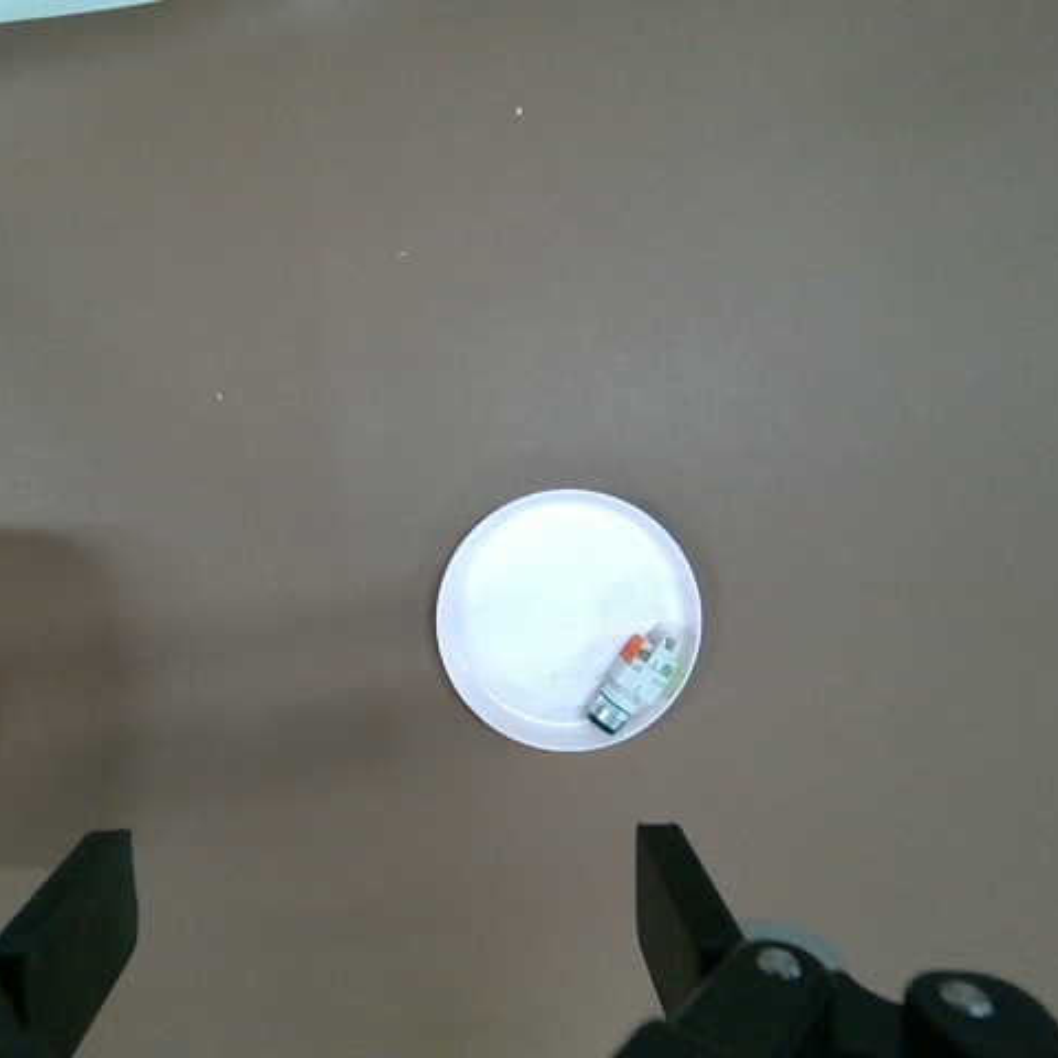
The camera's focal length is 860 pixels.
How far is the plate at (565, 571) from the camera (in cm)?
60.4
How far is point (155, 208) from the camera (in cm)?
61.9
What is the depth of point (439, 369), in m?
0.61
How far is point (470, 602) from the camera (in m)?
0.61
